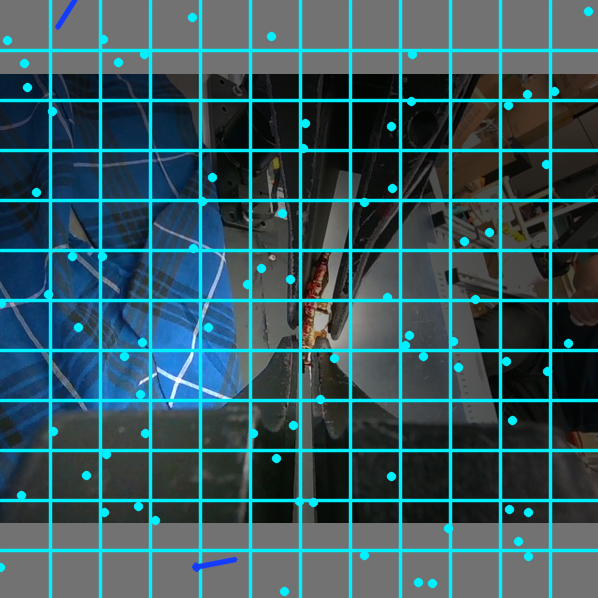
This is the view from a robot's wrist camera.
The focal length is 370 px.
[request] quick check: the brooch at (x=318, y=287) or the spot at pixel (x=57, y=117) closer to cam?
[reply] The brooch at (x=318, y=287)
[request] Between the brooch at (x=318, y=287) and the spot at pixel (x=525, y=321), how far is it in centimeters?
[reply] Around 92.1 cm
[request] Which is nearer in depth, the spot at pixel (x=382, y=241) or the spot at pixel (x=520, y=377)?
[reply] The spot at pixel (x=382, y=241)
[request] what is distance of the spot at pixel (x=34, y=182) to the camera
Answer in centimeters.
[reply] Around 26.6 cm
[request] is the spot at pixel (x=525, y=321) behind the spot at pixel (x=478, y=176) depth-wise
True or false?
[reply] False
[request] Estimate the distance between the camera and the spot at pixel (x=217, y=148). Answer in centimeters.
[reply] Around 40.3 cm
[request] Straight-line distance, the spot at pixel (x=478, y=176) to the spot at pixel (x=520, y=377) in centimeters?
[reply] Around 254.0 cm
